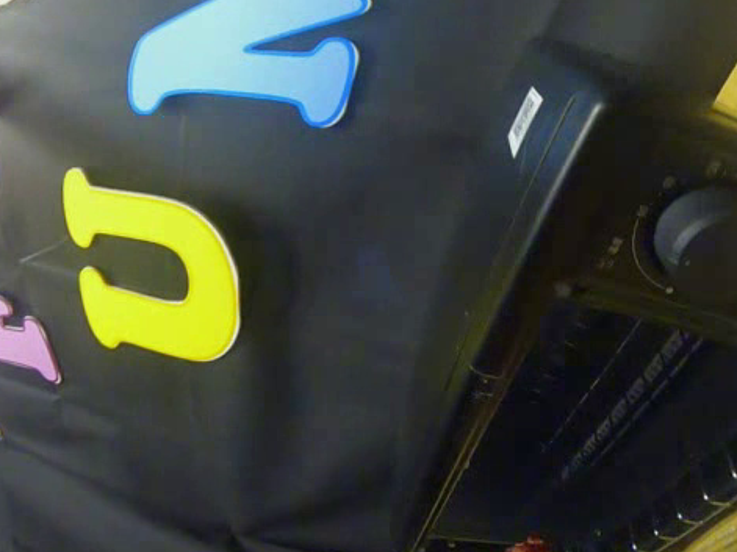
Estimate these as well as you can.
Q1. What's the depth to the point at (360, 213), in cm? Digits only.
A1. 55.3

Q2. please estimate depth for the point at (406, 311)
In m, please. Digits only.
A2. 0.613

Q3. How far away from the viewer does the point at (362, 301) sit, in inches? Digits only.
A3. 24.4

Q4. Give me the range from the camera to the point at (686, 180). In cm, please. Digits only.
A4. 11.7

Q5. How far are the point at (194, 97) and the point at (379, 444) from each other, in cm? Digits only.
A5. 60.3

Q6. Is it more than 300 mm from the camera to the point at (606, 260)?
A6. no

